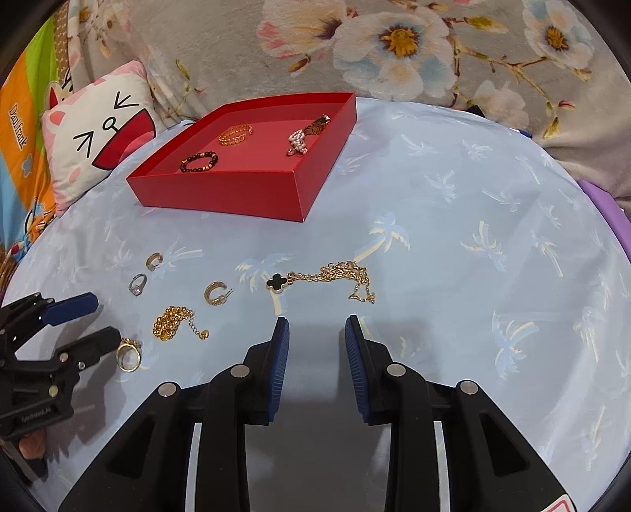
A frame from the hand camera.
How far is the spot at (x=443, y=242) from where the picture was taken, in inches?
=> 6.7 in.
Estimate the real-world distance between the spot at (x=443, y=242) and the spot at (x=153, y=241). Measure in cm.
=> 26.5 cm.
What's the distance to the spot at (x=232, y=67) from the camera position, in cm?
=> 37.2 cm.
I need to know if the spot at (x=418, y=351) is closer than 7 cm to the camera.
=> Nope.
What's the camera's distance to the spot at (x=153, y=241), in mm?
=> 206 mm.
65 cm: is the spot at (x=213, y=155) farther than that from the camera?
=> Nope.
